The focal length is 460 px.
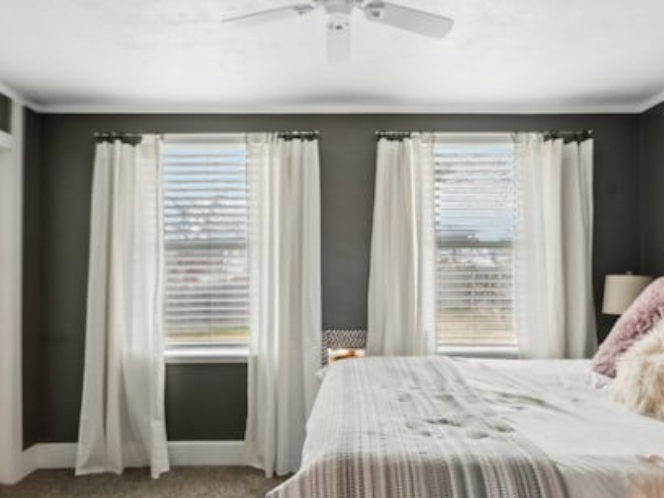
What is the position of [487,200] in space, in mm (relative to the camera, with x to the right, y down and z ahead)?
(1100, -335, 3198)

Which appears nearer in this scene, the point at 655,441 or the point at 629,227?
the point at 655,441

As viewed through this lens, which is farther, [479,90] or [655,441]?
[479,90]

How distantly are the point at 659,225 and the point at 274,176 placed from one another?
8.64 feet

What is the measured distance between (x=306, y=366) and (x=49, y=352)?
181 cm

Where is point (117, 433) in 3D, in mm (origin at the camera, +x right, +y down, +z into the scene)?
(-1408, 1222, 3022)

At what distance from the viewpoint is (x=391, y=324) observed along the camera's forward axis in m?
3.04

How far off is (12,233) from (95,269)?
1.72ft

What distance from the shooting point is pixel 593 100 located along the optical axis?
10.00 ft

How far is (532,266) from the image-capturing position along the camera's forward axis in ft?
10.1

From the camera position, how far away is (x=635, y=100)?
3.05 metres

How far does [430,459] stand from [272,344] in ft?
6.60

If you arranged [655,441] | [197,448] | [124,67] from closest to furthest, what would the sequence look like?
[655,441] < [124,67] < [197,448]

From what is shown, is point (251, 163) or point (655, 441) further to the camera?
point (251, 163)

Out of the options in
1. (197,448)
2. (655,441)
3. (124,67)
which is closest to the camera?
(655,441)

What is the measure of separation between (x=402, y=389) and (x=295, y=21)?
67.5 inches

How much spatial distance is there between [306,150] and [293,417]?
71.2 inches

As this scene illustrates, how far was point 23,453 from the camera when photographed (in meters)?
3.03

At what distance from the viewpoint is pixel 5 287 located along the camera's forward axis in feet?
9.76

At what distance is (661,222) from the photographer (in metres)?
3.00

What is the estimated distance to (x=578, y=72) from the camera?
8.63ft

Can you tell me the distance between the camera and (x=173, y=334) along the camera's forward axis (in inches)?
128

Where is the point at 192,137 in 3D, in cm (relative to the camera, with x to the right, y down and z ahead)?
(-97, -77, 326)
